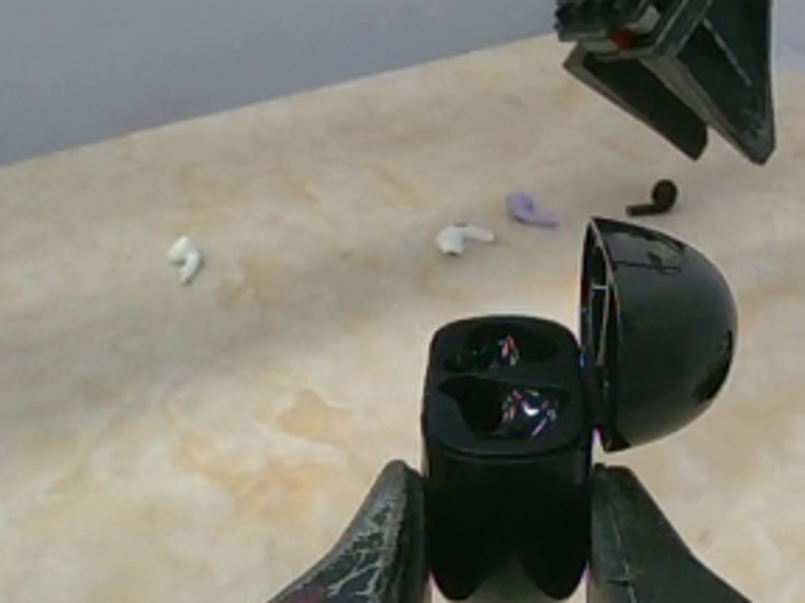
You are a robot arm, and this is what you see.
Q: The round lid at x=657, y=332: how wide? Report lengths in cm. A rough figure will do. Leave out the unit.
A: 2
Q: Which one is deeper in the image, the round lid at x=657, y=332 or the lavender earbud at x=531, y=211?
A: lavender earbud
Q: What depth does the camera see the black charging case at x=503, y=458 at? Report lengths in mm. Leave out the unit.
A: 124
